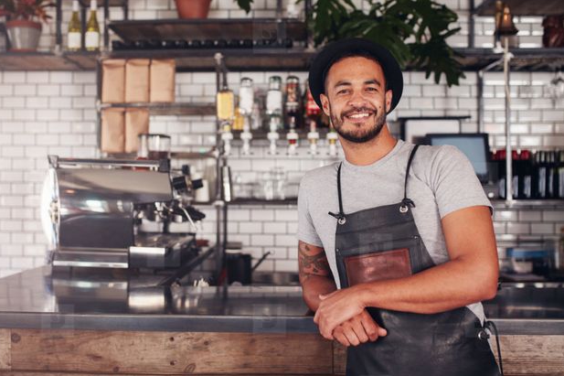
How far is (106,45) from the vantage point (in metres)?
4.49

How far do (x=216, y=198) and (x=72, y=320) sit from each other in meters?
2.31

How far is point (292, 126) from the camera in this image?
406 cm

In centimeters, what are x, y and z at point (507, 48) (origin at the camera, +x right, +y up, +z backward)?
(156, 97, -403)

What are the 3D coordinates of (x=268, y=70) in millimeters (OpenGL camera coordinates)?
(-108, 920, -4548)

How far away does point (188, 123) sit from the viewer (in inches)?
180

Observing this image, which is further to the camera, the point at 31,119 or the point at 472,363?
the point at 31,119

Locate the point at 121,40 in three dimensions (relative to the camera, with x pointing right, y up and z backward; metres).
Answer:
(-1.25, 1.14, -4.46)

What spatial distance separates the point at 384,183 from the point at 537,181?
117 inches

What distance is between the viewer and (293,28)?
4193mm

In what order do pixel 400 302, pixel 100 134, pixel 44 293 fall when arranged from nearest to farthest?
pixel 400 302, pixel 44 293, pixel 100 134

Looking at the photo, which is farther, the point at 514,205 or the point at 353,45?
the point at 514,205

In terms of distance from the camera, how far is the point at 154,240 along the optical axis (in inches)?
124

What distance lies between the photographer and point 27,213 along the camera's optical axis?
4660mm

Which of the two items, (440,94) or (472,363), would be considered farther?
(440,94)

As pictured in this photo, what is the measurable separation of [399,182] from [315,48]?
2610 mm

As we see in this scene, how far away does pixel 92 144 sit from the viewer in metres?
4.62

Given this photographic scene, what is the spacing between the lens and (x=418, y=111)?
14.9 feet

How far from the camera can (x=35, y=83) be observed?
464cm

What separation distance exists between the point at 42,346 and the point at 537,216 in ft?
12.5

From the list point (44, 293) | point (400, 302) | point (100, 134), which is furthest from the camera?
point (100, 134)

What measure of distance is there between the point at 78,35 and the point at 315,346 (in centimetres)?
319

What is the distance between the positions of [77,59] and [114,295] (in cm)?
253
